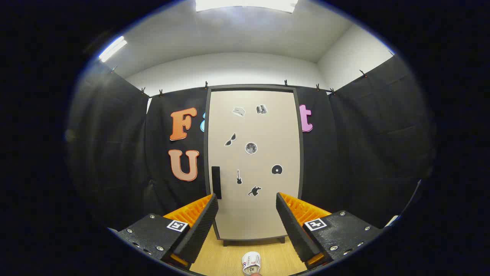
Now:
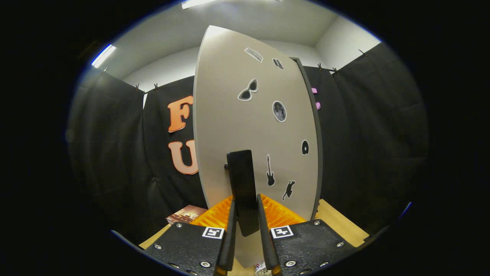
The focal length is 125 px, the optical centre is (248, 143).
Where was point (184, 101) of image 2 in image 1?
[187, 112]
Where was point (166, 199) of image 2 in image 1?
[161, 201]
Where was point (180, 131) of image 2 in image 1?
[181, 140]
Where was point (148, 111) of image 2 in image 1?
[151, 117]
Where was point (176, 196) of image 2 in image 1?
[171, 199]
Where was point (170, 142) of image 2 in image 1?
[170, 149]
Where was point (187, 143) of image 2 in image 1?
[187, 153]
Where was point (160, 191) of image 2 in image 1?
[157, 193]
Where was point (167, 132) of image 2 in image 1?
[169, 139]
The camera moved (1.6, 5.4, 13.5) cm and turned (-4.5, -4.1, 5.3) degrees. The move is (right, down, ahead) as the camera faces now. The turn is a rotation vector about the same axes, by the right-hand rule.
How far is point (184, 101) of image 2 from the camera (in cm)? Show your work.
Match in image 1: (187, 112)
Lens distortion: too large to triangulate
Depth by eye ≈ 86.6 cm
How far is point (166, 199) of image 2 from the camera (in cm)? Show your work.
Match in image 1: (161, 201)
Lens distortion: too large to triangulate
Depth by eye ≈ 80.7 cm
